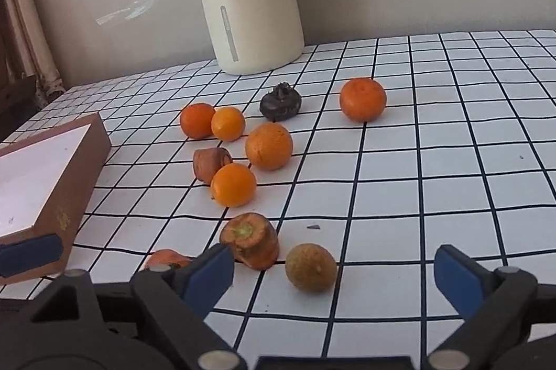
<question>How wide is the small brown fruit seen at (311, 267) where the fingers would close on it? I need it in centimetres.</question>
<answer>About 2.8 cm</answer>
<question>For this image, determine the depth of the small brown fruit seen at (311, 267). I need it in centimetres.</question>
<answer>About 20.2 cm</answer>
